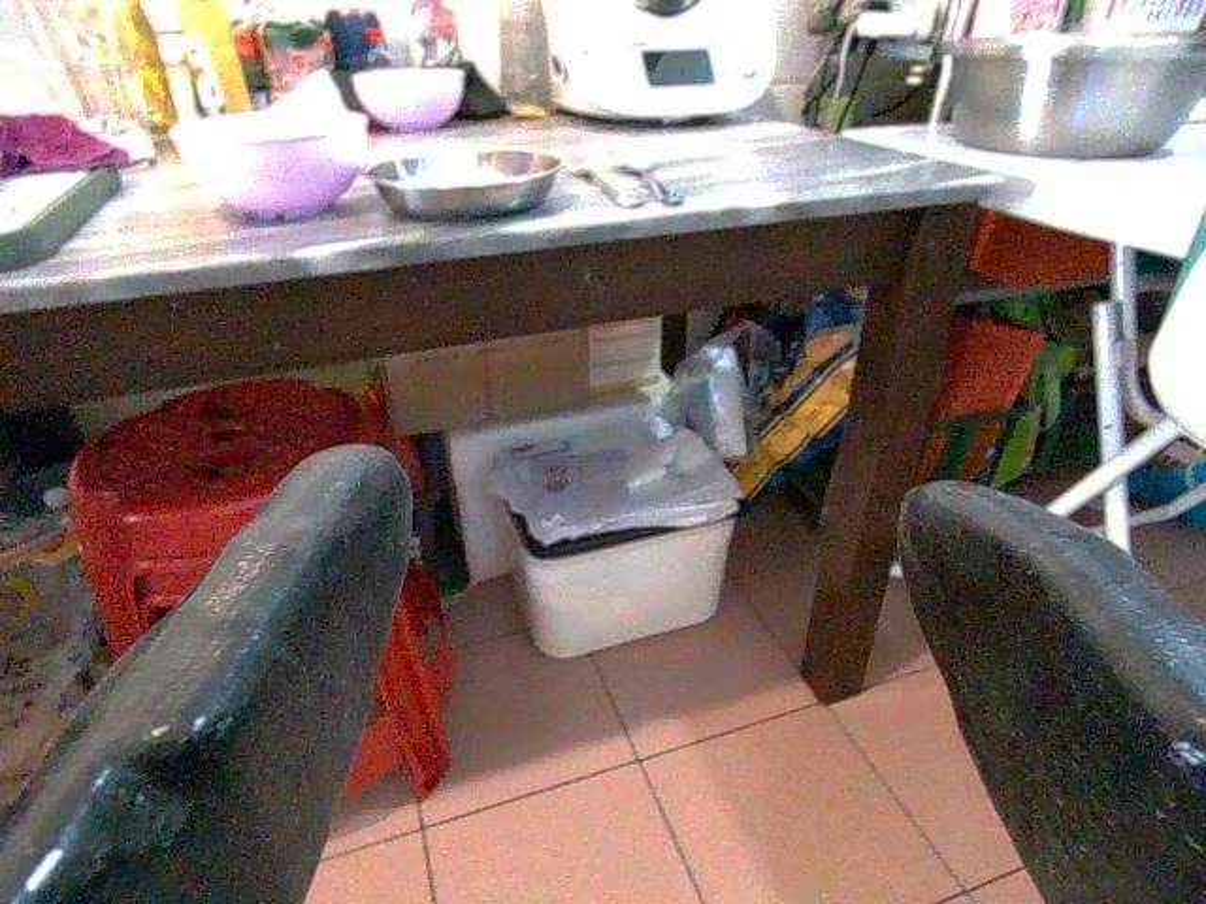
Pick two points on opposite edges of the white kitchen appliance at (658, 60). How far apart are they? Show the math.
Physical size ≈ 28.5 cm
Endpoints: (553, 60), (775, 60)
Size in the image = 775 - 553 = 222 px
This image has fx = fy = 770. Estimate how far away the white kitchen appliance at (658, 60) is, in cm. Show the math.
Distance from the camera = focal length * physical size / size in the image = 770 * 28.5 / 222 = 98.9 cm
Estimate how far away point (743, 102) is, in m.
0.962
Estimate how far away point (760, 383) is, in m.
1.204
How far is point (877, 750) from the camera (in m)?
1.006
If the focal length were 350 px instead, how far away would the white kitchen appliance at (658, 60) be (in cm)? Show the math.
Distance from the camera = focal length * physical size / size in the image = 350 * 28.5 / 222 = 44.9 cm
